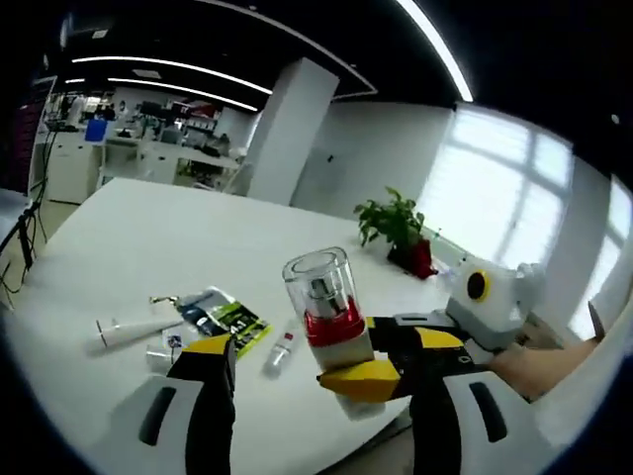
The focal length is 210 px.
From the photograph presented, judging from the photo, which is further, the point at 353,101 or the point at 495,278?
the point at 353,101

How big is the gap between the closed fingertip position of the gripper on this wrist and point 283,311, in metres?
0.332

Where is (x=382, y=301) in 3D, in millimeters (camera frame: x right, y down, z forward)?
(196, 204, 630)

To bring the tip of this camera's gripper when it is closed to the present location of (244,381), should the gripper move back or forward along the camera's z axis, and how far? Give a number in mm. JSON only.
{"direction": "forward", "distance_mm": 115}

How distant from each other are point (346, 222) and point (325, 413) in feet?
4.653

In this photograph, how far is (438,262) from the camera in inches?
62.14

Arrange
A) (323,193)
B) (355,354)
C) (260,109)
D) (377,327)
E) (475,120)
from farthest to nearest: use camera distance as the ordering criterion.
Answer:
(260,109) → (323,193) → (475,120) → (377,327) → (355,354)

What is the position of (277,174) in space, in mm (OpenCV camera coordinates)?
(-644, -927, 2968)

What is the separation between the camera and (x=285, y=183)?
3107mm

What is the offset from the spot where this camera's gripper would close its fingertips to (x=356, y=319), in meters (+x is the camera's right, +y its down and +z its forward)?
(0.024, -0.002, -0.008)

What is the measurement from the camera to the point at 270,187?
300.8 cm

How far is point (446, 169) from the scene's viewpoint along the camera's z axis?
214.5 cm

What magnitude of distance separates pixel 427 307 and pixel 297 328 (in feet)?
1.902

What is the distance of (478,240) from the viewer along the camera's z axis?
183.9cm

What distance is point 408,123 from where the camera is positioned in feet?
8.229

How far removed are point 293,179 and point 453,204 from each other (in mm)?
2311

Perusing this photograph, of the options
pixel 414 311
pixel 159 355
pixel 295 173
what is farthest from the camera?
pixel 295 173

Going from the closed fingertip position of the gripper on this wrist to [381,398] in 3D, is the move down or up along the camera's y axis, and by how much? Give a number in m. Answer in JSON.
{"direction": "down", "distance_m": 0.051}

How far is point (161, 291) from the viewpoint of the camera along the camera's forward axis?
1.022ft

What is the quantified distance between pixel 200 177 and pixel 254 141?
100.1 cm

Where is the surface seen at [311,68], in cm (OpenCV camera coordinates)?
(-14.3, -244.0, 231.9)

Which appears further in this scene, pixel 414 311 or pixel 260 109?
pixel 260 109

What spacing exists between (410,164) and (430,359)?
9.384 ft

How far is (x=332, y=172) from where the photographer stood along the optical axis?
348.2 centimetres

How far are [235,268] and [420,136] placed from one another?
285.3 centimetres

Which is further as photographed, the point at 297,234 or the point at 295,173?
the point at 295,173

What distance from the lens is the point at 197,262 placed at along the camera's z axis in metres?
0.448
